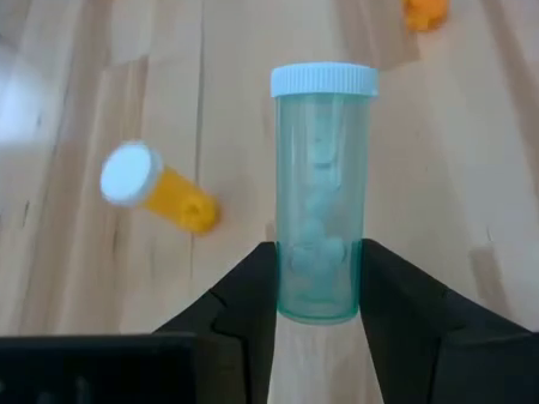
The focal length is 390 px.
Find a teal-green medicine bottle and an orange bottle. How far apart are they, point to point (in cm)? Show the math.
Teal-green medicine bottle: pixel (323, 91), depth ≈ 8.5 cm
Orange bottle: pixel (143, 184), depth ≈ 15.6 cm
Difference across the image ≈ 6.7 cm
Depth difference = 15.6 − 8.5 = 7.1 cm
Total distance = √(difference across the image² + depth difference²) = √(6.7² + 7.1²) = 9.8 cm
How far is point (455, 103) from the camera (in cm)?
18.4
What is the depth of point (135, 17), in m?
0.306
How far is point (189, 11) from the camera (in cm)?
28.3
